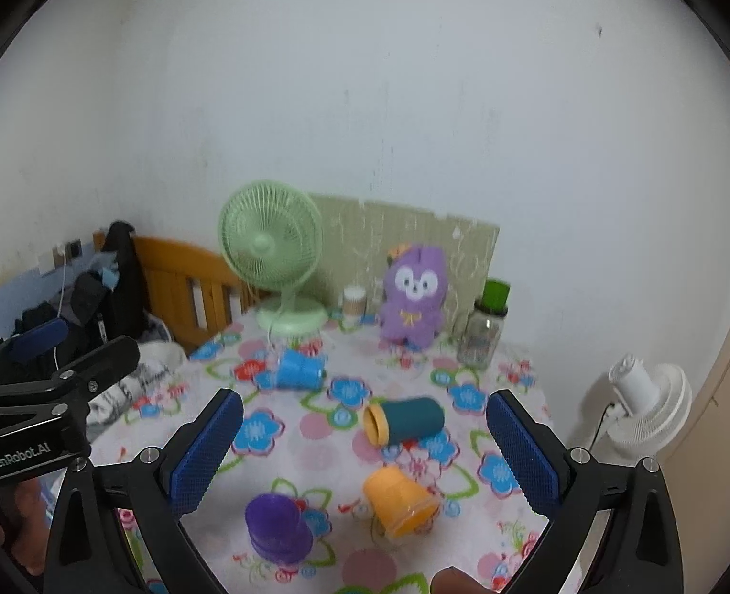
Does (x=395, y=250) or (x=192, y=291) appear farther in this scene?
(x=192, y=291)

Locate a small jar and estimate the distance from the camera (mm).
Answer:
[354, 300], 698 mm

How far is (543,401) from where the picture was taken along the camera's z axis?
490 mm

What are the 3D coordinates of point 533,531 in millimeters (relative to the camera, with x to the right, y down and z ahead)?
(221, 301, 244)

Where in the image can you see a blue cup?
(299, 369)

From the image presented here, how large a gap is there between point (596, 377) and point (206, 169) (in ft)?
4.270

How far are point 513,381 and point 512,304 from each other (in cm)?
19.9

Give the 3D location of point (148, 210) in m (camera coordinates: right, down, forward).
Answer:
(-0.768, -0.315, 0.808)

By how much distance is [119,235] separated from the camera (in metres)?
0.733

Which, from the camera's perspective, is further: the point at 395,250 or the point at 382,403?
the point at 395,250

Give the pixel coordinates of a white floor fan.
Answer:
[645,401]

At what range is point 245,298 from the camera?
0.773 meters

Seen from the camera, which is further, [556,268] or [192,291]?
[192,291]

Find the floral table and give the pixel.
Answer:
(290, 440)

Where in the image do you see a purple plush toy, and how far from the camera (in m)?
[413,297], 0.609 m

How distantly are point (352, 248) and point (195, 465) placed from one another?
2.172 ft

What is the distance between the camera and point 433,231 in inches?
25.41

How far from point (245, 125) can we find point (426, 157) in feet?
1.550

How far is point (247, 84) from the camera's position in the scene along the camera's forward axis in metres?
0.588

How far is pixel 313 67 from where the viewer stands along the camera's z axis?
546mm

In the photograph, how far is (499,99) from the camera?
49.0 centimetres

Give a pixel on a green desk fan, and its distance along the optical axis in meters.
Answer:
[270, 253], 0.515 meters

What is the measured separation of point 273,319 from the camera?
649 millimetres
